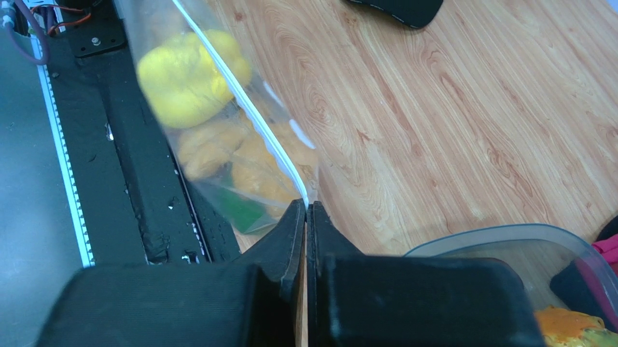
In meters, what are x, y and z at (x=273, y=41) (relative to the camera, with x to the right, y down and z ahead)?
(-0.047, -0.196, 0.462)

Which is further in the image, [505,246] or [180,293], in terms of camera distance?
[505,246]

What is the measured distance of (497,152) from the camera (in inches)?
16.95

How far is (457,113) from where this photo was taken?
0.45 meters

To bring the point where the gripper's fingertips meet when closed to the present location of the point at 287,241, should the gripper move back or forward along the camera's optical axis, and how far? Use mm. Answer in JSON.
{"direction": "back", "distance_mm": 56}

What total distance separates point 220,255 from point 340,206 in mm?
159

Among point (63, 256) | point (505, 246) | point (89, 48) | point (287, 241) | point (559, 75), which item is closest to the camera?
point (287, 241)

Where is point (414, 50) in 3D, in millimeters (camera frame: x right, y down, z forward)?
(168, -187, 473)

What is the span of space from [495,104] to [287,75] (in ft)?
1.01

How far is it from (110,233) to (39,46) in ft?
0.96

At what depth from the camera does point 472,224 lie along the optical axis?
0.40 meters

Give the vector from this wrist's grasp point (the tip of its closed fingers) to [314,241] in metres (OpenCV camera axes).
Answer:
(0.003, 0.004, -0.055)

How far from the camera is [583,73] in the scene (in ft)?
1.57

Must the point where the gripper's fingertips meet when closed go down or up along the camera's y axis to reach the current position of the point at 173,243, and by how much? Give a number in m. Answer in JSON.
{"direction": "down", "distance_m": 0.067}

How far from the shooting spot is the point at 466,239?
1.022 ft

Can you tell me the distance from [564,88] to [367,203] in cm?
36.5

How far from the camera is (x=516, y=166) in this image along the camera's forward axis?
1.395 ft

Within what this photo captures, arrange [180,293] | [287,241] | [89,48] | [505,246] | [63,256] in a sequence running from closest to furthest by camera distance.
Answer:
[180,293]
[287,241]
[63,256]
[505,246]
[89,48]

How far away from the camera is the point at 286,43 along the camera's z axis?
461 millimetres

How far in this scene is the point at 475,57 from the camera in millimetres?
475

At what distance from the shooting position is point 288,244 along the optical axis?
91 mm

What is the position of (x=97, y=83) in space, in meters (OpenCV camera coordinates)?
(-0.282, -0.122, 0.419)

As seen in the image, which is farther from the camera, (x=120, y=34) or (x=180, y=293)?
(x=120, y=34)

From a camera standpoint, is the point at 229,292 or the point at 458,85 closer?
the point at 229,292

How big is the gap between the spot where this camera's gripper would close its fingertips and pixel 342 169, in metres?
0.27

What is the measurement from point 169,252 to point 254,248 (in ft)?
1.04

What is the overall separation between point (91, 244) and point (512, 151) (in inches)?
21.88
